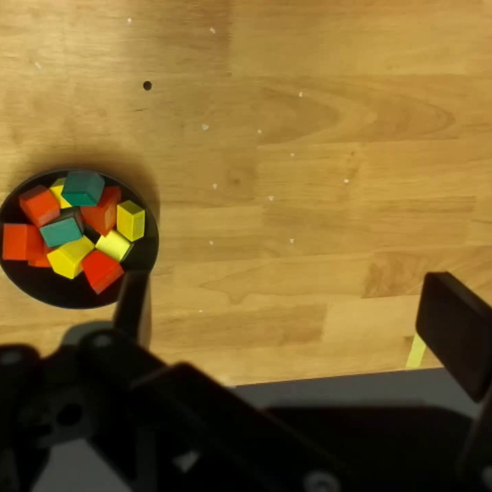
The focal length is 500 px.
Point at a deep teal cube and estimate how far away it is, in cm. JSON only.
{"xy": [84, 182], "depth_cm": 53.4}
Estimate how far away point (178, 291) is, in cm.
66.0
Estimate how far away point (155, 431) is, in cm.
9.5
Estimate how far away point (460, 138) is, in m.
0.604
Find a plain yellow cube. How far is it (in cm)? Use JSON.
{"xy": [130, 212], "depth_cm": 54.5}
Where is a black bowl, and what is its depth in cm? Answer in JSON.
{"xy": [65, 292], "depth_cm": 58.5}
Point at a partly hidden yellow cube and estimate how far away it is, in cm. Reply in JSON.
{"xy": [65, 257], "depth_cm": 55.7}
